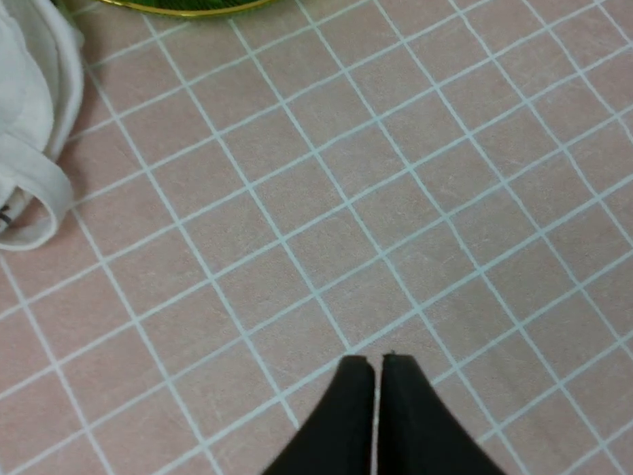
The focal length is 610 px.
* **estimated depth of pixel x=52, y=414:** 13 in
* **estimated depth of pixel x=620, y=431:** 13 in
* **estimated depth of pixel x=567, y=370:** 14 in
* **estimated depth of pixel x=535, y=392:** 14 in
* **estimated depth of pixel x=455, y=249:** 15 in
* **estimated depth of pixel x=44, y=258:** 14 in
